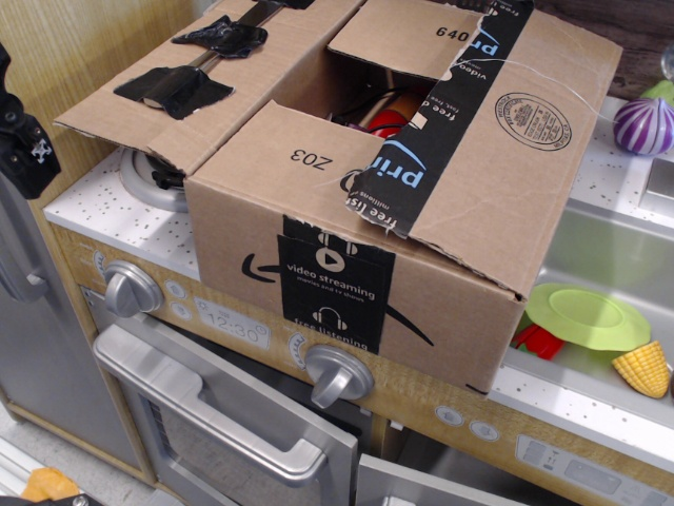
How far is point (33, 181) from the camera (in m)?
0.357
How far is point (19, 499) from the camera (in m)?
0.262
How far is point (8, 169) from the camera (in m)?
0.342
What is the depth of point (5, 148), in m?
0.330
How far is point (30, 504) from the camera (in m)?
0.261
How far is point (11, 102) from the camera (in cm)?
32.5
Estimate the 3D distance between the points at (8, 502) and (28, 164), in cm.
17.5
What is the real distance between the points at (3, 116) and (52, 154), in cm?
4.5
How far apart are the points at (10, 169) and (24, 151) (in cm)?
1.4
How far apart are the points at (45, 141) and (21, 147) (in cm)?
1.2
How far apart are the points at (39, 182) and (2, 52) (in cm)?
7.4
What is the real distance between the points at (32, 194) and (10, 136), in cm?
4.6
